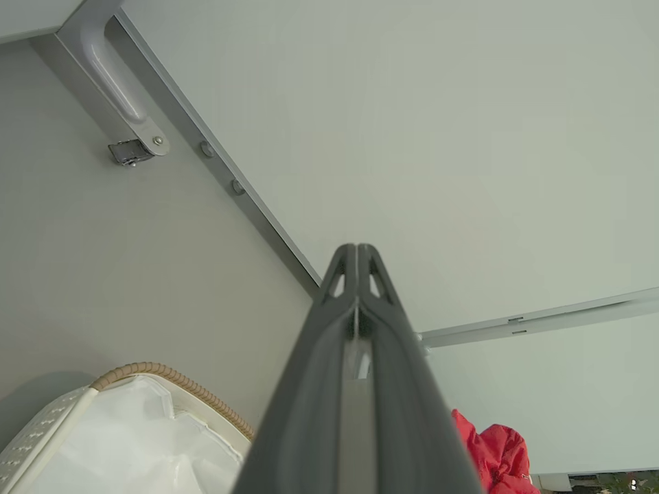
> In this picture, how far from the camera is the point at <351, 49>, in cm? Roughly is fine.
50
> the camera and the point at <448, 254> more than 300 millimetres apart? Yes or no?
yes
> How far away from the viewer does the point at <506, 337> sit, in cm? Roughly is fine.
83
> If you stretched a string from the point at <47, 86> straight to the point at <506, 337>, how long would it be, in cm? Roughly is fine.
105
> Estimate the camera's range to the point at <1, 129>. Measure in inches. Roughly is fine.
17
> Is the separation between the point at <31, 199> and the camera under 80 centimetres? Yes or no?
yes
